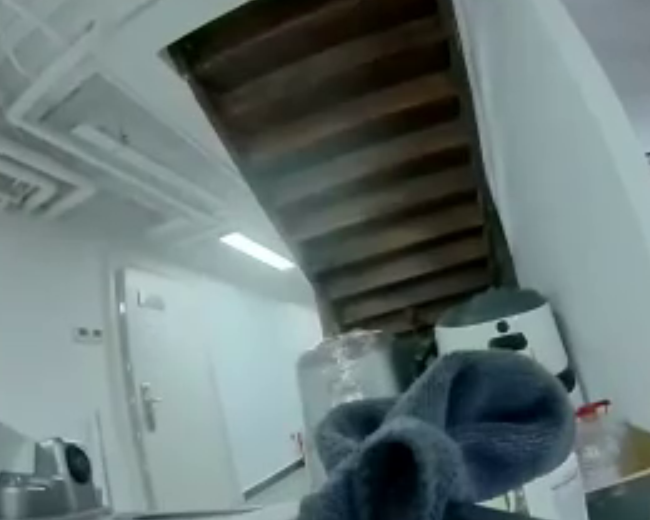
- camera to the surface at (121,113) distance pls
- 207.8 centimetres
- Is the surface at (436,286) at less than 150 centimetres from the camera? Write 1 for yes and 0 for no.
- 0
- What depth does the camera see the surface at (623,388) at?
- 94.7 centimetres
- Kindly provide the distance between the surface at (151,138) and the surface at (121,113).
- 26.9 centimetres
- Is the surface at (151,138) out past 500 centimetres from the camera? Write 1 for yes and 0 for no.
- 0
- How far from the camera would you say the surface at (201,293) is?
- 345.9 centimetres
